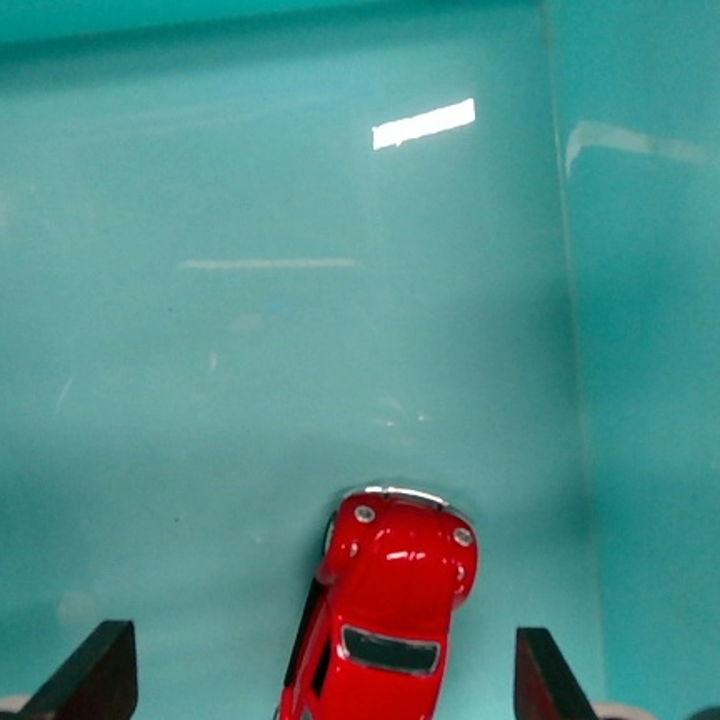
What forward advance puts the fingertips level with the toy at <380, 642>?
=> 1.9 cm
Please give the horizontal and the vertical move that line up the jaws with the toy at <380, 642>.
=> right by 1.3 cm / down by 1.1 cm
